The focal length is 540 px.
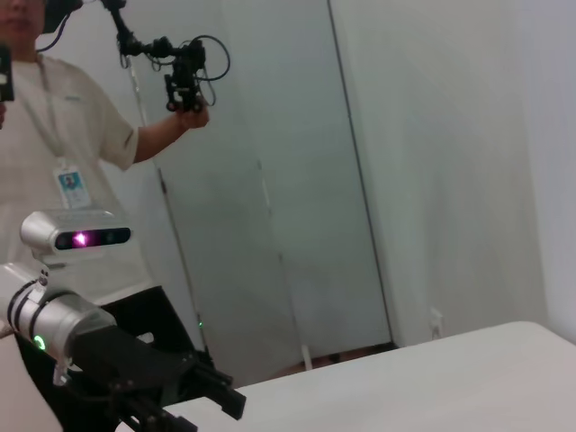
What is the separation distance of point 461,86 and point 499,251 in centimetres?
30.6

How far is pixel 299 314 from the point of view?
213.7 centimetres

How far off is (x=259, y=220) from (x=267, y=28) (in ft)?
2.221

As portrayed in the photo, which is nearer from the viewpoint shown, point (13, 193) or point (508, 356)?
point (508, 356)

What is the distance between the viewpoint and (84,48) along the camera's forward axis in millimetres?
1851

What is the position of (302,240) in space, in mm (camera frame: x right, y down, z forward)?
(33, 85, 2053)

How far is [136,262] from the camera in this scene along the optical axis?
1.453 m

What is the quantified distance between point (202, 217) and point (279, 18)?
74.8 cm

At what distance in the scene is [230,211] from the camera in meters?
2.019

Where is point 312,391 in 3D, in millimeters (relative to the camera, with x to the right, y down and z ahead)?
(25, 232, 731)

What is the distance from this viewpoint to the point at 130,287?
1436 millimetres

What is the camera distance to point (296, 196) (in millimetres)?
2001

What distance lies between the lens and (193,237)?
80.01 inches

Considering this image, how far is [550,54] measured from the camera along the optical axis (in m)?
0.685

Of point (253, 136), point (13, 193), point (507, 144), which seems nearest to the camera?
point (507, 144)

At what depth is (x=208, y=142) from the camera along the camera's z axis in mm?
1938

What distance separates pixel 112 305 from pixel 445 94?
0.952 meters

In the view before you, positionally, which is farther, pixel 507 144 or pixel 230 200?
pixel 230 200

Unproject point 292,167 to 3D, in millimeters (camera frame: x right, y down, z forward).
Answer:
(-7, -182, 1963)

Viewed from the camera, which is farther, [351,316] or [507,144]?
[351,316]

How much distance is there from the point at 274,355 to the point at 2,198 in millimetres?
1278

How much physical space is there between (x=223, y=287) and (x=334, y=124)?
74.8cm

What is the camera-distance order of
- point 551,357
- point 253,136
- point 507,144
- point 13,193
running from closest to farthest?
point 551,357 < point 507,144 < point 13,193 < point 253,136
